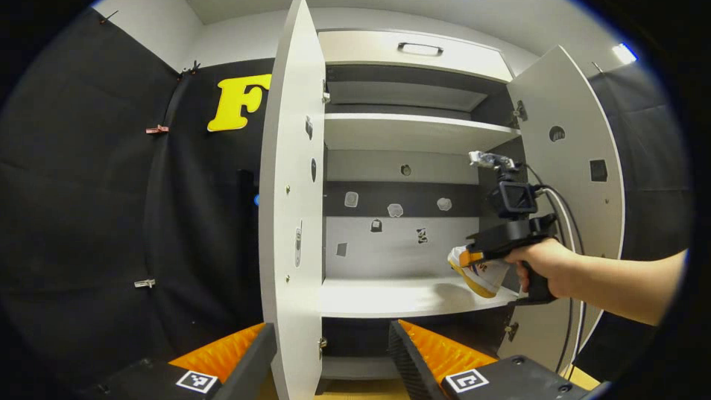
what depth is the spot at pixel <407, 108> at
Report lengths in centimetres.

Roughly 74.7 cm.

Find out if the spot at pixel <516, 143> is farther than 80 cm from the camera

Nope.

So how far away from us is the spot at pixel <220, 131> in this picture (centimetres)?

Roughly 82.7 cm.

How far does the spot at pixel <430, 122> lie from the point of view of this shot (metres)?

Roughly 0.496 m.

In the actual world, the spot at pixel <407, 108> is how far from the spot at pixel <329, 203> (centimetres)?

Roughly 45.0 cm.

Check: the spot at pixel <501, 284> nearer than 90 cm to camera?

Yep.

